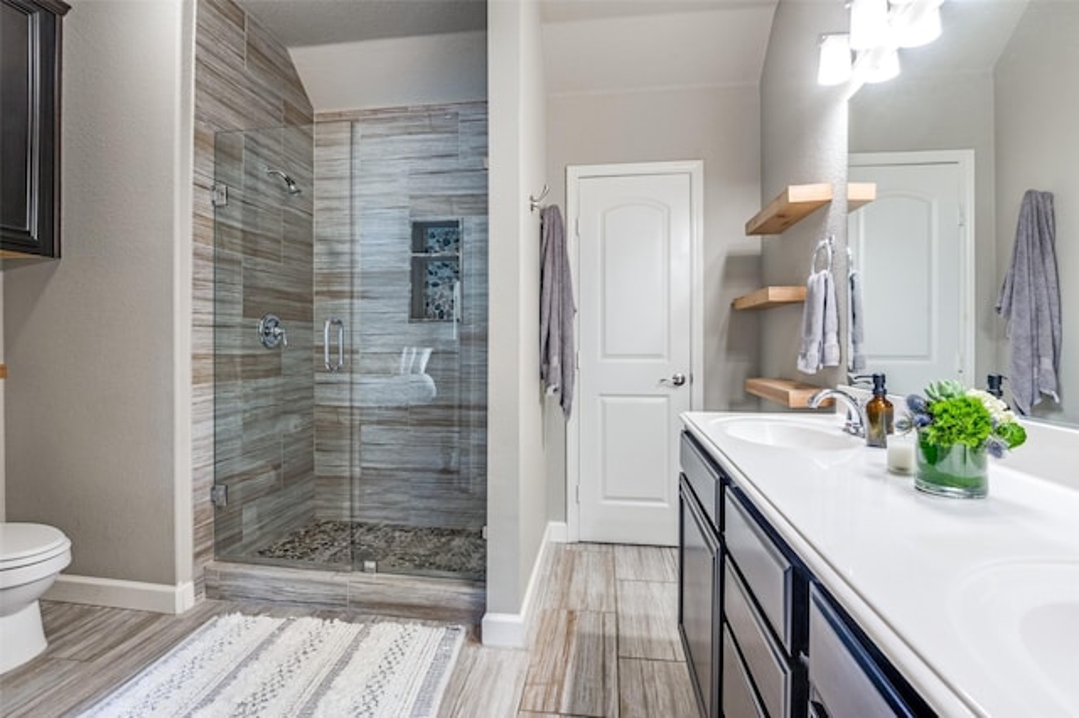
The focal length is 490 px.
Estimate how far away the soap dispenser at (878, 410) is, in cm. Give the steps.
Opposite edges: (880, 373), (880, 447)
Real size ≈ 20.0 cm
Size in pixels = 447 − 373 = 74 px
Depth = focal length × real size / size in pixels = 490 × 20.0 / 74 = 132.4 cm
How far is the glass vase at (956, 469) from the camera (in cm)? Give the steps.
Opposite edges: (915, 466), (989, 466)
Real size ≈ 13.8 cm
Size in pixels = 989 − 915 = 74 px
Depth = focal length × real size / size in pixels = 490 × 13.8 / 74 = 91.4 cm
